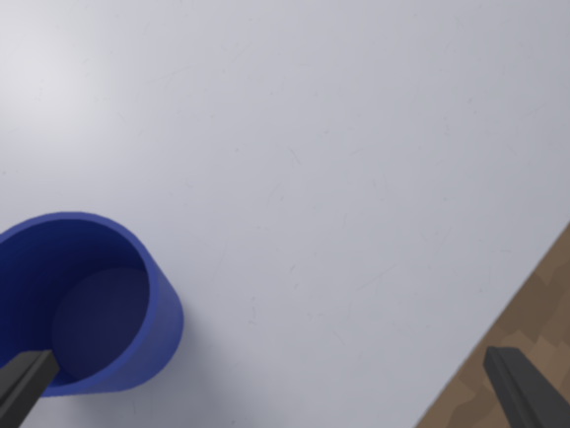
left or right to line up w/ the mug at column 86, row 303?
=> Should be left.
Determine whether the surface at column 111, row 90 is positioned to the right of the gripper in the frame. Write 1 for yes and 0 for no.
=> 0
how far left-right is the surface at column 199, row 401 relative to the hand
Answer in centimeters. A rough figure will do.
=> It's 5 cm left.
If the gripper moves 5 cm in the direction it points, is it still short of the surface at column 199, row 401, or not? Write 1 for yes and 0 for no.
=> 1
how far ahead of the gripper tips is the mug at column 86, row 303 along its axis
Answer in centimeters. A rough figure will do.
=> The mug at column 86, row 303: 10 cm.
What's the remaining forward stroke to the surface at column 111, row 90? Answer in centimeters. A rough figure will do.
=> 20 cm along the approach axis.
